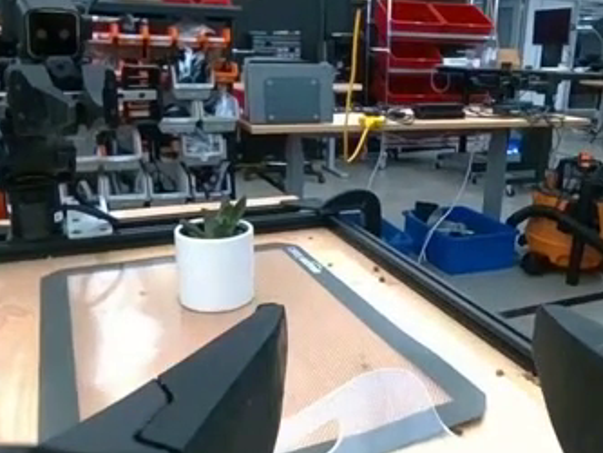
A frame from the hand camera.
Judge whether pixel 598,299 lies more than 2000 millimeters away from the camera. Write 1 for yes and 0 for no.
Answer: 1
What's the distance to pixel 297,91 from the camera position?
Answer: 2421 millimeters
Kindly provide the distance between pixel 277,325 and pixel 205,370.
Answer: 21 millimeters
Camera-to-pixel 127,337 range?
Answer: 523 millimeters
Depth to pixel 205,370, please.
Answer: 77 millimeters
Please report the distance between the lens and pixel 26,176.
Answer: 697 millimeters
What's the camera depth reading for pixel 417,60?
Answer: 4723 millimeters
